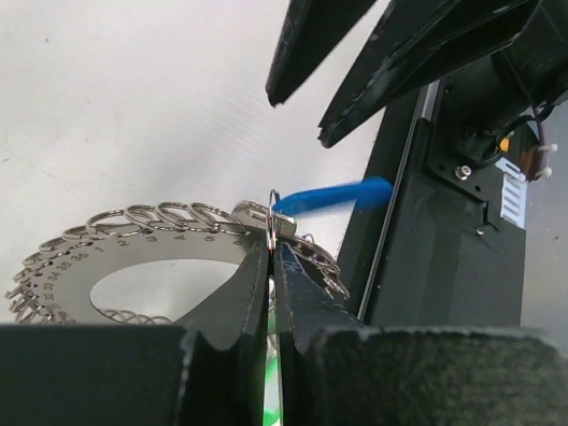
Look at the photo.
I'd like the distance from the camera to the spot at column 112, row 30.
=> Approx. 314 mm.
Between the spot at column 109, row 306 and the spot at column 266, row 171, which is further from where the shot was taken?
=> The spot at column 266, row 171.
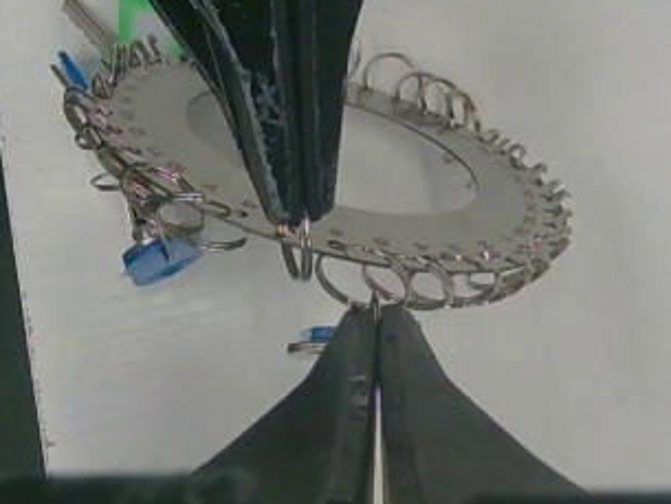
I'd like the distance from the camera to the spot at column 625, row 86.
=> Approx. 327 mm.
Between the spot at column 427, row 225 and the spot at column 557, row 353, which is further from where the shot was taken?
=> The spot at column 557, row 353.
